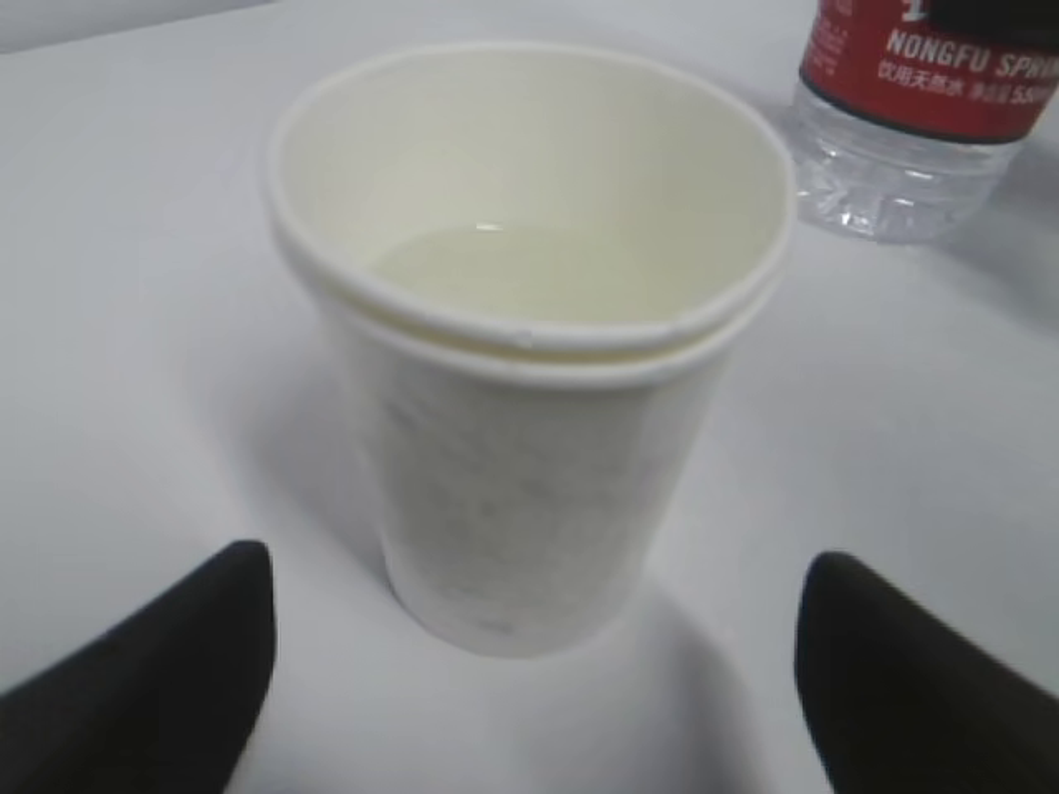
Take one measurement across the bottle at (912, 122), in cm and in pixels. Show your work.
Actual size ≈ 6.3 cm
Endpoints: (797, 88), (1015, 153)
Apparent size = √((1015 - 797)² + (153 - 88)²) = 227 px
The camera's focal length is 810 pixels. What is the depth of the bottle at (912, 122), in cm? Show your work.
Depth = focal length × actual size / apparent size = 810 × 6.3 / 227 = 22.5 cm
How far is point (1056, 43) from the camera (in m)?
0.204
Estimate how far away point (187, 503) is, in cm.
16.5
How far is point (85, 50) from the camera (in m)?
0.329
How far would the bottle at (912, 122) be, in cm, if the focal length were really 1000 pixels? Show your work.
Depth = focal length × actual size / apparent size = 1000 × 6.3 / 227 = 27.8 cm
